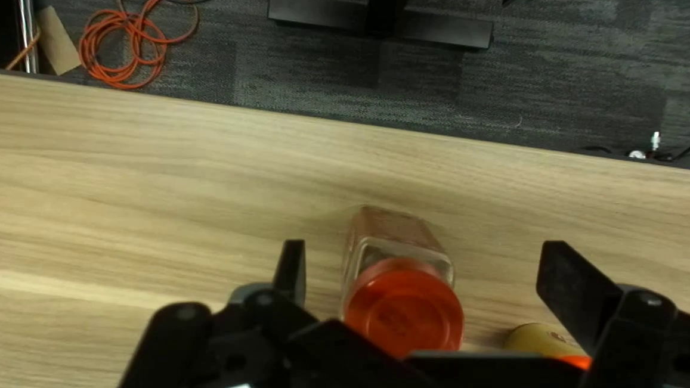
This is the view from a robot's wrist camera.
> Less than 0.37 metres from the camera: is that where the spot at (548,269) is?
yep
> Less than 0.16 metres from the camera: is that where the spot at (526,163) is?
nope
> Less than 0.4 metres from the camera: is that where the spot at (435,204) is?
yep
> Less than 0.2 metres from the camera: is that where the spot at (654,343) is?
yep
